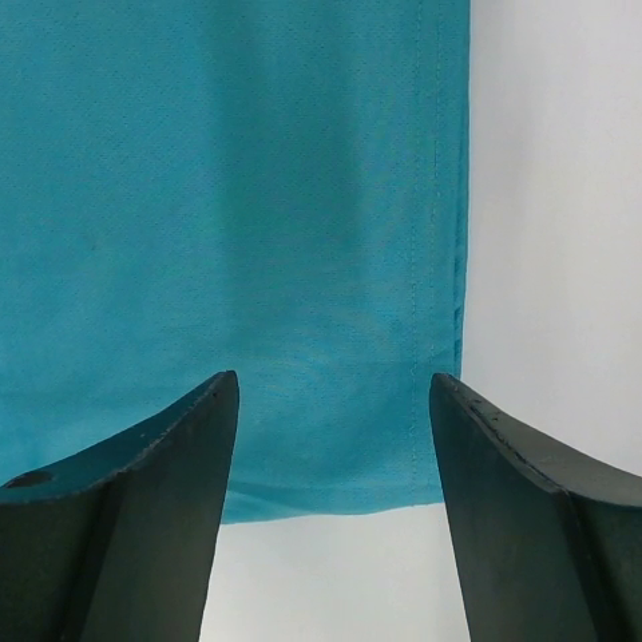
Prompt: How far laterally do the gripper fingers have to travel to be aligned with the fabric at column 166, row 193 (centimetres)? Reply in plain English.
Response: Something like 6.7 cm left.

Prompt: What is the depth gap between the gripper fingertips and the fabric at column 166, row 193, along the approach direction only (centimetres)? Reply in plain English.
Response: 8.9 cm or so.

